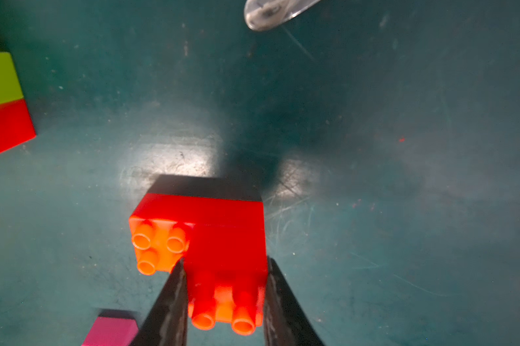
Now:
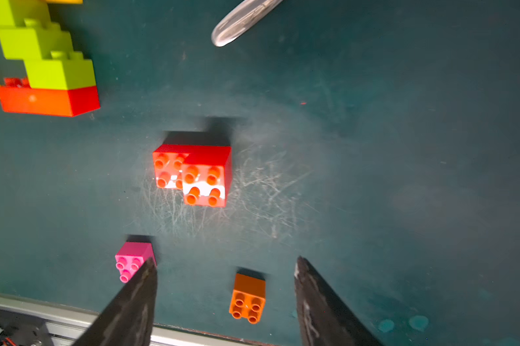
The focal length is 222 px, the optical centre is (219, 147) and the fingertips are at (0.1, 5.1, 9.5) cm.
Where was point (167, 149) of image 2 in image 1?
[156, 210]
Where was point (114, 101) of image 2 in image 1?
[59, 126]
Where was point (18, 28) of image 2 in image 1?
out of view
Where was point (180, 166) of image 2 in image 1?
[177, 245]
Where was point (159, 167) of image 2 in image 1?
[140, 245]
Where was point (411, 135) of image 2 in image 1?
out of view
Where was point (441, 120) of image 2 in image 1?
out of view
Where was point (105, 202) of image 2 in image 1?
[60, 269]
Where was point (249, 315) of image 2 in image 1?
out of view
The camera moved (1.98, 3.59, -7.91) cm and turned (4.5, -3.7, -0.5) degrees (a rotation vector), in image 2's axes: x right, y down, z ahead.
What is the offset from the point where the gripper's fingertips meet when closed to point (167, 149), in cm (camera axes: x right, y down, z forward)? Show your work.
Match in image 1: (156, 210)
Lens distortion: small
With the camera's turn undone = (156, 210) rotated by (-4.5, 3.7, 0.5) degrees = (169, 228)
Parallax in y = 228 - 149 = 79 px
Pixels from centre = 228 - 147 = 81 px
Depth = (focal length · move down - pixels from centre · move ahead) / parallax = (222 · 3.59 - 81 · (-7.91)) / 79 = (796.98 - (-640.71)) / 79 = 1437.69 / 79 = 18.2 cm
Right of the camera = (x - centre x) · depth / focal length = (167 - 219) · 18.2 / 222 = -4.3 cm
Down from the camera = (y - centre y) · depth / focal length = (149 - 147) · 18.2 / 222 = 0.2 cm
Offset = (right, down, depth) - fingertips = (-4.3, 0.2, 18.2) - (0.1, 5.1, 9.5) = (-4.4, -4.9, 8.7) cm
Between the fingers? no
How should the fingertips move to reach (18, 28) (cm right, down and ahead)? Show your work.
Match in image 1: out of view, so can't triangulate
Depth ≈ 15.4 cm
Right of the camera ≈ -14.0 cm
Down from the camera ≈ -7.8 cm
Offset = (right, down, depth) - fingertips = (-14.0, -7.8, 15.4) - (0.1, 5.1, 9.5) = (-14.1, -12.9, 5.9) cm
Between the fingers? no
